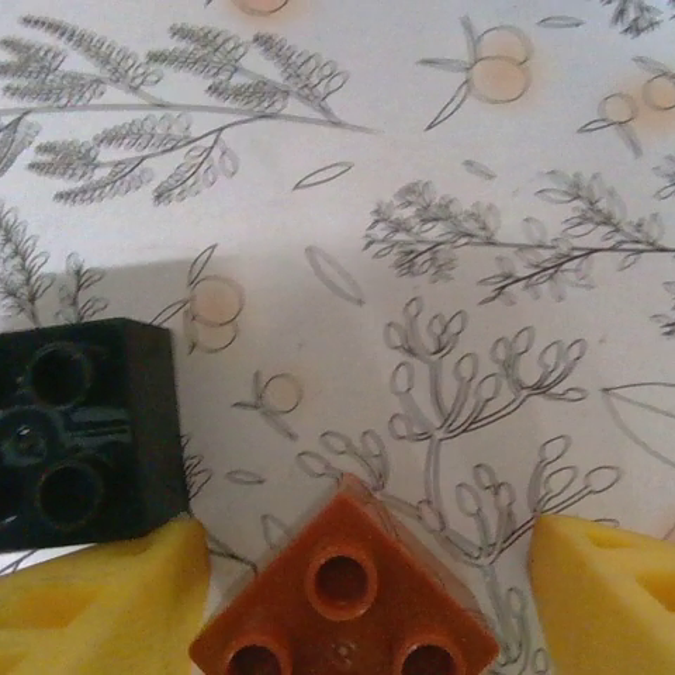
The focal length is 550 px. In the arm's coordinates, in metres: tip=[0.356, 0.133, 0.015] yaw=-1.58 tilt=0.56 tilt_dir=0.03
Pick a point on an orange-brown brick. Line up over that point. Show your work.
Orange-brown brick: at (343, 608)
Going straight down, the gripper lands at: (371, 546)
Gap right in the picture ~ -0.003 m
Gap up in the picture ~ -0.004 m
Picture right, in the arm's axes = (cos(yaw), sin(yaw)) = (cos(-1.58), sin(-1.58)) = (-0.009, -1.000)
Picture up, in the arm's axes = (-sin(yaw), cos(yaw)) = (1.000, -0.009)
Move = gap right * picture right + gap up * picture up = -0.003 * (-0.009, -1.000) + (-0.004) * (1.000, -0.009) = (-0.004, 0.003) m
New position = tip + move = (0.356, 0.133) + (-0.004, 0.003) = (0.352, 0.136) m
Length of the move = sqrt((-0.004)**2 + 0.003**2) = 0.005 m
Lined up before the move (within 0.02 m)? 0.005 < 0.02, so yes
